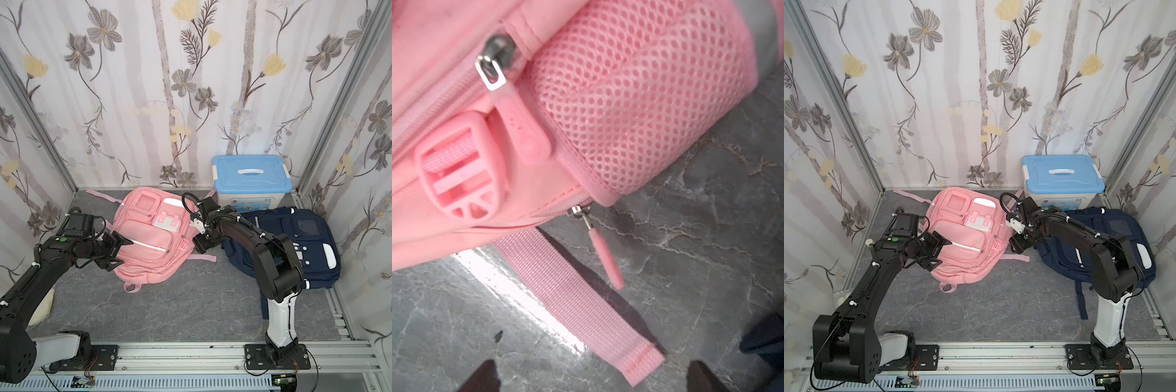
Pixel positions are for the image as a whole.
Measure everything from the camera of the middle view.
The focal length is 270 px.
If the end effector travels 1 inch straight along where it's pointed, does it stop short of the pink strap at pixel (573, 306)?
Yes.
